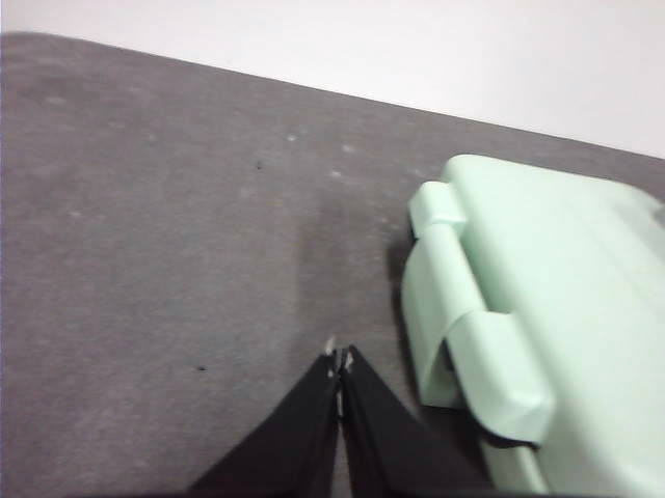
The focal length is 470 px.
Say the depth of the point at (156,408).
Options: 35.1 centimetres | 54.9 centimetres | 22.5 centimetres
22.5 centimetres

Estimate depth: the point at (43,151).
Options: 38.6 centimetres | 19.1 centimetres
38.6 centimetres

What's the range from the camera to the point at (308,68)?
Options: 66.7 centimetres | 114.5 centimetres
66.7 centimetres

